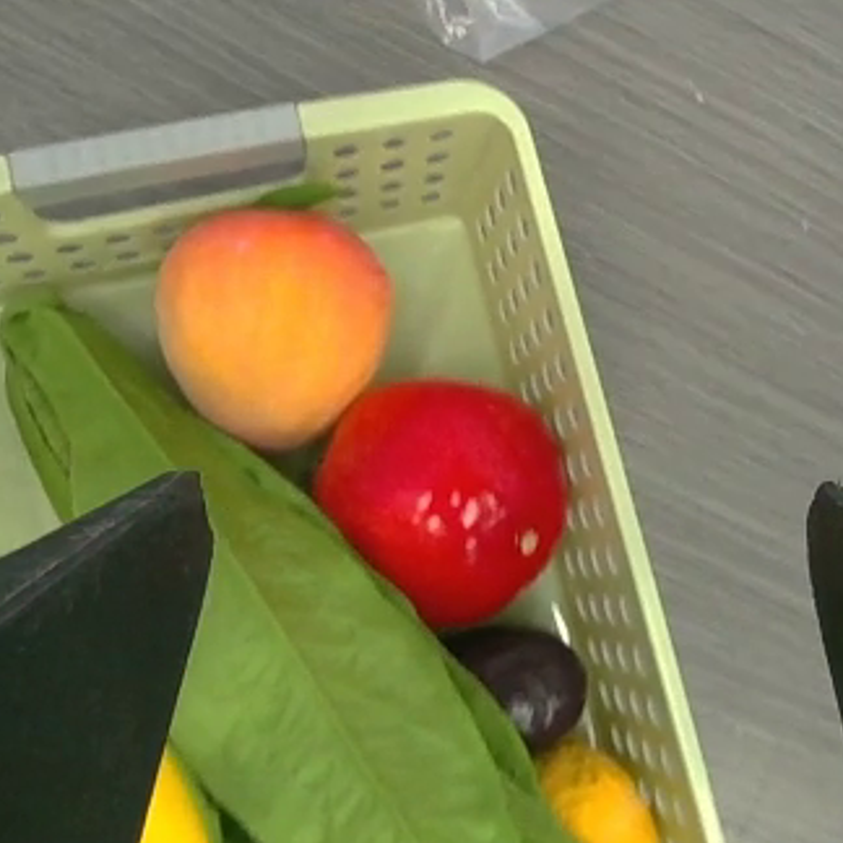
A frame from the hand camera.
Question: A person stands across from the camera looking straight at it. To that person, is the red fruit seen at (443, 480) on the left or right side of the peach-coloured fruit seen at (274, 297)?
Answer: Left

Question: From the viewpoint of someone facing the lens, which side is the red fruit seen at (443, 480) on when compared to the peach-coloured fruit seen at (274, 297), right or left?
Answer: Left

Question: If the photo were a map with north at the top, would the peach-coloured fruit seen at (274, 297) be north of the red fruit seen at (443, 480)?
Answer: Yes

